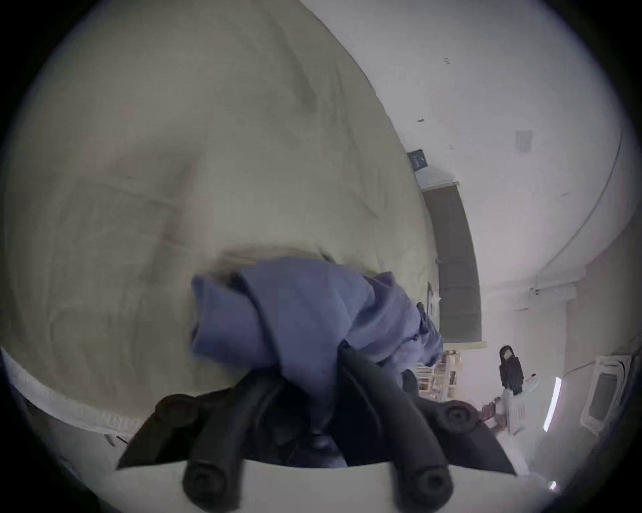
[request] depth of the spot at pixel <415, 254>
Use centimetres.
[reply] 57.2
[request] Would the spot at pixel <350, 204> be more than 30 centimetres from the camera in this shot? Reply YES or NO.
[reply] NO
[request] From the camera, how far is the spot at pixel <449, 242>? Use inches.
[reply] 41.9
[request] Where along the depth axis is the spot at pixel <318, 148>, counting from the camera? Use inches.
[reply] 6.7
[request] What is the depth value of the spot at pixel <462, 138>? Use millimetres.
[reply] 861
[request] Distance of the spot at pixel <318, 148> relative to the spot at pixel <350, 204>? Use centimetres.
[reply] 7.5
